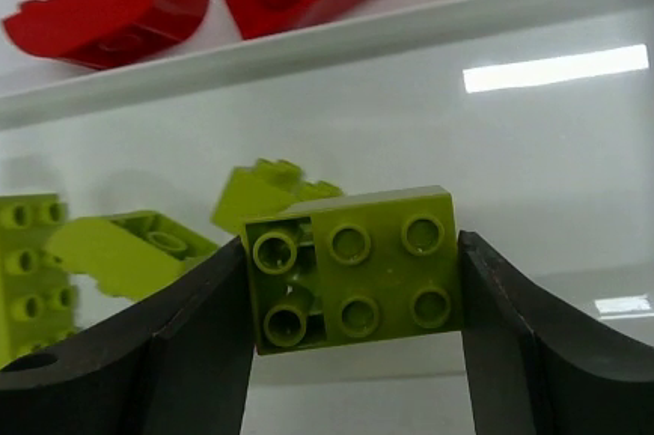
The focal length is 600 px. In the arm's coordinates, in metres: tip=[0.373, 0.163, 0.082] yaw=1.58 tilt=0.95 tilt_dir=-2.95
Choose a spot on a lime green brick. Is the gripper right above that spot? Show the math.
Lime green brick: pixel (139, 252)
Spot straight below the gripper: (360, 246)
Offset right in the image ≈ -0.077 m
Offset up in the image ≈ -0.003 m
Image right, in the arm's axes = (cos(yaw), sin(yaw)) = (cos(1.58), sin(1.58)) = (-0.009, 1.000)
Image up, in the arm's axes = (-sin(yaw), cos(yaw)) = (-1.000, -0.009)
Move = offset right · image right + offset up · image up = -0.077 · (-0.009, 1.000) + (-0.003) · (-1.000, -0.009) = (0.004, -0.077) m
Goal = tip + move = (0.373, 0.163) + (0.004, -0.077) = (0.377, 0.086) m
Distance to move = √(0.004² + (-0.077)²) = 0.077 m
Lined up (within 0.02 m)? 0.077 ≥ 0.02, so no
